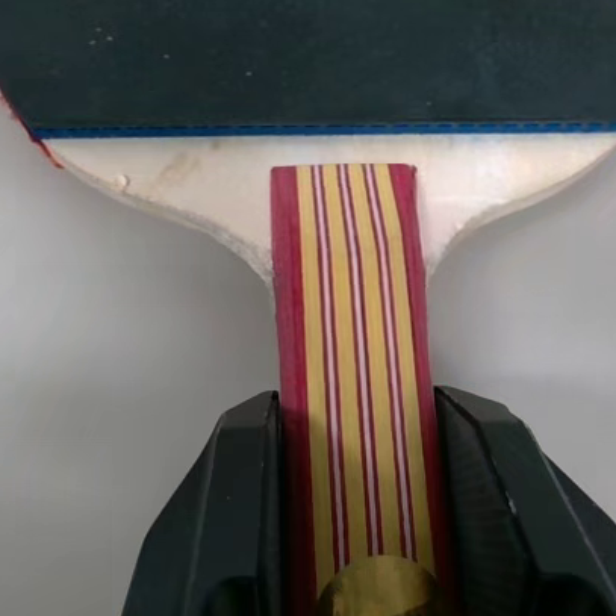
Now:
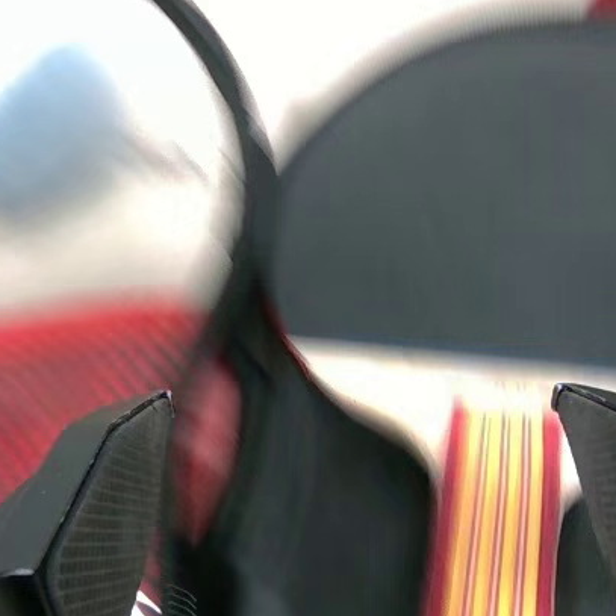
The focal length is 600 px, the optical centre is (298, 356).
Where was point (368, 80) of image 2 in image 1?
out of view
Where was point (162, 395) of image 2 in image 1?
on the gripper
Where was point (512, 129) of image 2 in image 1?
out of view
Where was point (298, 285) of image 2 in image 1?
out of view
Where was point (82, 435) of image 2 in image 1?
on the gripper
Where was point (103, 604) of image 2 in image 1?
on the gripper
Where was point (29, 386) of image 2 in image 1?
out of view
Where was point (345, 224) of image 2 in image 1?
out of view
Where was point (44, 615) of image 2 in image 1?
on the gripper
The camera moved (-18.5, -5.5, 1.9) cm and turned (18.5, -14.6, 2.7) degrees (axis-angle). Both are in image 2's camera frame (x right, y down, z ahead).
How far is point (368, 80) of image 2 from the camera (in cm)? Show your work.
Match in image 1: out of view, so can't triangulate
Depth by eye ≈ 25.3 cm
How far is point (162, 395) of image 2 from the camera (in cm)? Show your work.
Match in image 1: it moves with the camera, so can't triangulate
Depth by eye ≈ 10.2 cm
